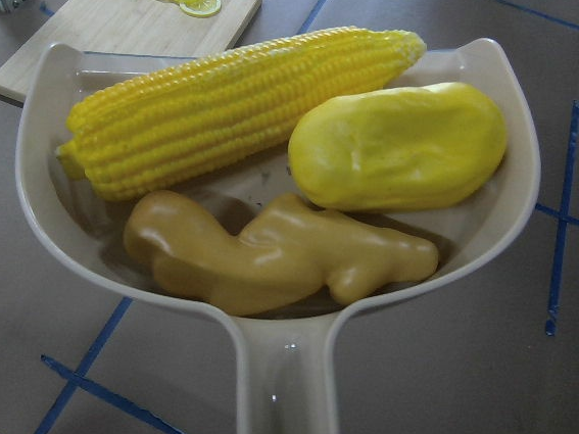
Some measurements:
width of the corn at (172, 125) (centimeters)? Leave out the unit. 4.6
